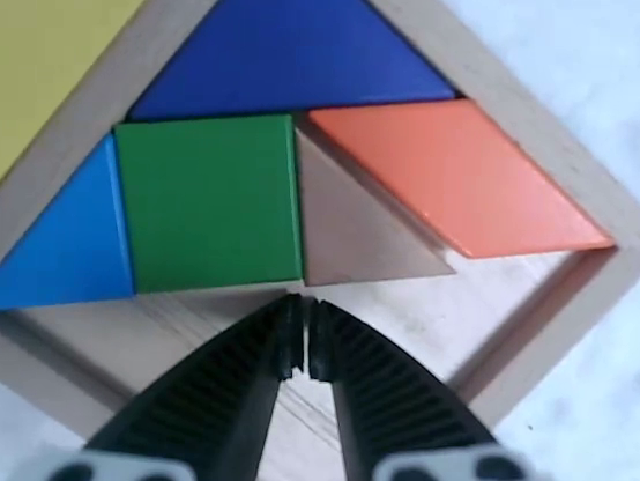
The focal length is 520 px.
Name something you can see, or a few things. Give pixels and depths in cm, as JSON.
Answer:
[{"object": "yellow triangle", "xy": [38, 58], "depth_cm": 10.3}, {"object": "dark blue triangle", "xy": [292, 51], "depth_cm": 10.5}, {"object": "tan triangle", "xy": [355, 235], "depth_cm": 11.3}, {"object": "green square", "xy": [208, 201], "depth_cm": 10.9}, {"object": "light blue triangle", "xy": [61, 257], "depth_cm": 10.9}, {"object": "orange parallelogram", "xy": [453, 179], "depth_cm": 11.4}]

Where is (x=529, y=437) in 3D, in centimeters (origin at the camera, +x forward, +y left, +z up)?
(13.9, -5.6, -5.2)

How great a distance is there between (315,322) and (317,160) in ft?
0.120

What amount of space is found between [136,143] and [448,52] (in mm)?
67

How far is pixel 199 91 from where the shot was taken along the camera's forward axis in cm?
10.5

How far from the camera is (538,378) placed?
12.7 centimetres

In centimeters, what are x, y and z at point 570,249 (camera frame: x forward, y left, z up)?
(12.0, -5.8, -0.2)

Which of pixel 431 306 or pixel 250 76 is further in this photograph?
pixel 431 306

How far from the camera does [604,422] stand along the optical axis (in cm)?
14.1

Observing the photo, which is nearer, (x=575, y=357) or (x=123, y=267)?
(x=123, y=267)

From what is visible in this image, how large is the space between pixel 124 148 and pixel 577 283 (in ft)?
0.352

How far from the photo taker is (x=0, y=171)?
0.347ft

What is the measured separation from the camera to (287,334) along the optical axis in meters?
0.111

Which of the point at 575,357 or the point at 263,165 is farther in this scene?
the point at 575,357

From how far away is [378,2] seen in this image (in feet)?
0.346

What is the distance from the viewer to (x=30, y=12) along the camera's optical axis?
101mm

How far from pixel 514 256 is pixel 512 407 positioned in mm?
38

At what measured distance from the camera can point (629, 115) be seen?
12.5 centimetres
